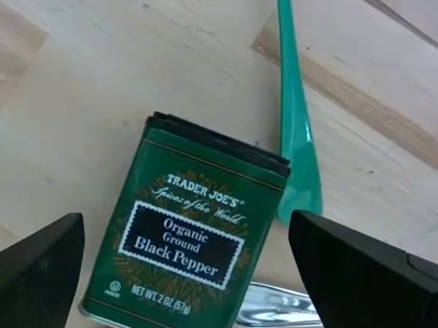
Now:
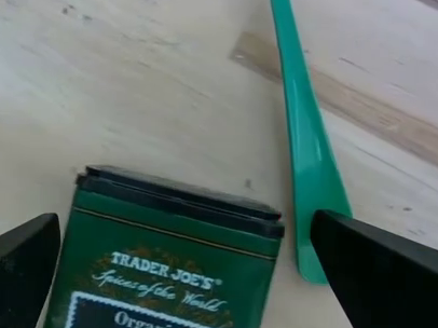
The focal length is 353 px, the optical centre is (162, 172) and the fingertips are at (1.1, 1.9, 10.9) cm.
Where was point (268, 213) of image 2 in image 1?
[281, 158]
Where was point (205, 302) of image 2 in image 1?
[230, 216]
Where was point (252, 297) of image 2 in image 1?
[265, 214]
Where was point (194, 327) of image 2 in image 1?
[220, 234]
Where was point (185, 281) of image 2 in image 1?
[218, 199]
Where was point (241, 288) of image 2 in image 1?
[257, 208]
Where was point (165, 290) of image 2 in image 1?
[203, 205]
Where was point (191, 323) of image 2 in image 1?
[218, 230]
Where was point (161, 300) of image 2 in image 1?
[199, 212]
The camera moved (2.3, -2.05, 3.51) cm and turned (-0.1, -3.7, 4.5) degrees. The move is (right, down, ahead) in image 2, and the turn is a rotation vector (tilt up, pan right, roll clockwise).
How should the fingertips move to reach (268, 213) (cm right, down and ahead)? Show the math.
Same point in image 1: (281, 158)
Lens distortion: small
Without the rotation = (281, 158) rotated by (0.1, 3.7, -4.5) degrees = (305, 147)
Disparity in y = 147 - 213 = -66 px
Pixels from centre = 147 - 172 = -25 px
Depth = (focal length × move down - pixels from centre × move ahead) / disparity = (353 × (-2.05) - (-25) × 3.51) / (-66) = (-723.65 - (-87.75)) / (-66) = -635.9 / (-66) = 9.6 cm
Right of the camera = (x - centre x) × depth / focal length = (268 - 162) × 9.6 / 353 = 2.9 cm
Down from the camera = (y - centre y) × depth / focal length = (213 - 172) × 9.6 / 353 = 1.1 cm
Offset = (right, down, depth) - fingertips = (2.9, 1.1, 9.6) - (1.1, 1.9, 10.9) = (1.8, -0.8, -1.3) cm
Is that point where the fingertips would close? maybe
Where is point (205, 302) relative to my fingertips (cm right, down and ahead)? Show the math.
Same point in image 1: (230, 216)
Lens distortion: small
Without the rotation = (230, 216) rotated by (0.1, 3.7, -4.5) degrees = (257, 210)
Disparity in y = 210 - 302 = -92 px
Pixels from centre = 210 - 172 = 38 px
Depth = (focal length × move down - pixels from centre × move ahead) / disparity = (353 × (-2.05) - 38 × 3.51) / (-92) = (-723.65 - 133.38) / (-92) = -857.03 / (-92) = 9.3 cm
Right of the camera = (x - centre x) × depth / focal length = (205 - 162) × 9.3 / 353 = 1.1 cm
Down from the camera = (y - centre y) × depth / focal length = (302 - 172) × 9.3 / 353 = 3.4 cm
Offset = (right, down, depth) - fingertips = (1.1, 3.4, 9.3) - (1.1, 1.9, 10.9) = (0.0, 1.5, -1.6) cm
Is that point where the fingertips would close? yes
